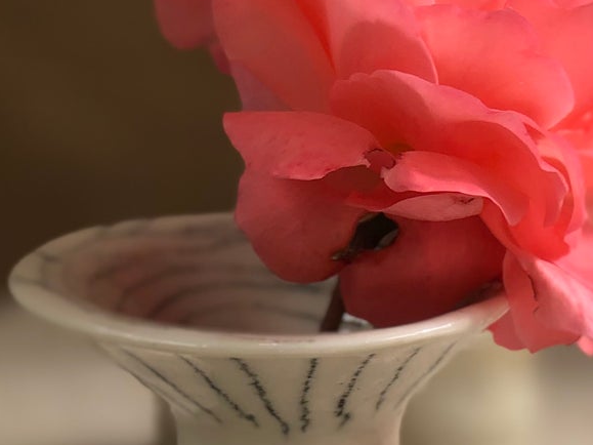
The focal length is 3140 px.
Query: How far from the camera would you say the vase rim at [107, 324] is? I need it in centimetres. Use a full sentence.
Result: From where the picture was taken, the vase rim at [107, 324] is about 42.4 centimetres away.
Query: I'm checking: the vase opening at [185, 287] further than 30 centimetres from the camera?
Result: Yes
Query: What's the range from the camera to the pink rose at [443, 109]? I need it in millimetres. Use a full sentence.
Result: In this image, the depth of the pink rose at [443, 109] is roughly 416 millimetres.
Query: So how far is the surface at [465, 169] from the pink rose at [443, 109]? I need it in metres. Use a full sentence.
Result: The vector from the surface at [465, 169] to the pink rose at [443, 109] has a length of 0.009 metres.
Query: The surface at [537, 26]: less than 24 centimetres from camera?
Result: No
